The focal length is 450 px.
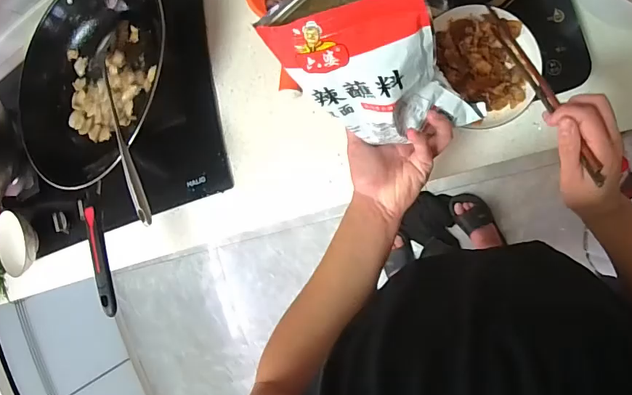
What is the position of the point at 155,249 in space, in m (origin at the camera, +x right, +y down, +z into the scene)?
(-0.316, 0.095, 0.819)

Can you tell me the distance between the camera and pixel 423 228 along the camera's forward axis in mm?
1391

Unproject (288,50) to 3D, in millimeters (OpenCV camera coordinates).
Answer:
(-29, -123, 370)

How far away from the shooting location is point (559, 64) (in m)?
0.547

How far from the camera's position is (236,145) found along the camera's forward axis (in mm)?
737

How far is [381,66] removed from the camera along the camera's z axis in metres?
0.357

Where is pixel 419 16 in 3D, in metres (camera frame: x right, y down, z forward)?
(0.074, -0.143, 0.324)

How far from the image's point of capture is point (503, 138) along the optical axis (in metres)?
0.611

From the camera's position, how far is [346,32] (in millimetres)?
338

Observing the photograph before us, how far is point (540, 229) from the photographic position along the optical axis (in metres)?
1.309

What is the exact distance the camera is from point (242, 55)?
2.366 feet

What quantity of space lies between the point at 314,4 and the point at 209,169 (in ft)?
1.364

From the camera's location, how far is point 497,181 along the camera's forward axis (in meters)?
1.327

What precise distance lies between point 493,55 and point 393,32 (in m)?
0.295
